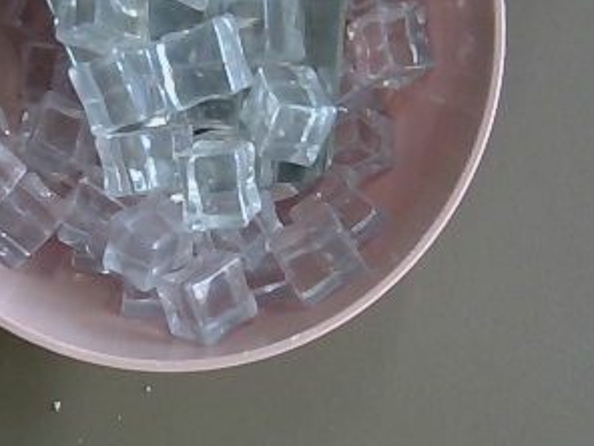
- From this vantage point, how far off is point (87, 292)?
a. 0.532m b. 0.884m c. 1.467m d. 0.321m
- d. 0.321m
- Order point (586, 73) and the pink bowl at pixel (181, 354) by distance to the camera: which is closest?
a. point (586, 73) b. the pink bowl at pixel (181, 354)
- b. the pink bowl at pixel (181, 354)
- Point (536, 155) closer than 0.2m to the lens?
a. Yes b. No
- b. No
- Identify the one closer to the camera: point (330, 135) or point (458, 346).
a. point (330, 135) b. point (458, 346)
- a. point (330, 135)
